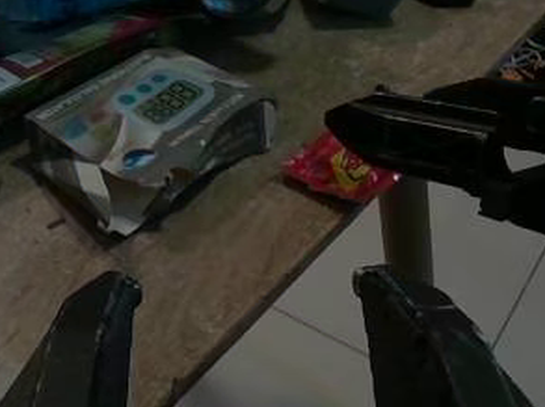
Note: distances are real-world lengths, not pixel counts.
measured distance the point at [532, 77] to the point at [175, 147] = 13.8 centimetres
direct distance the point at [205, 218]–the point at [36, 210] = 6.8 centimetres
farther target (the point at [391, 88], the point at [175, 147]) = The point at [391, 88]
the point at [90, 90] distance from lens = 33.6 centimetres
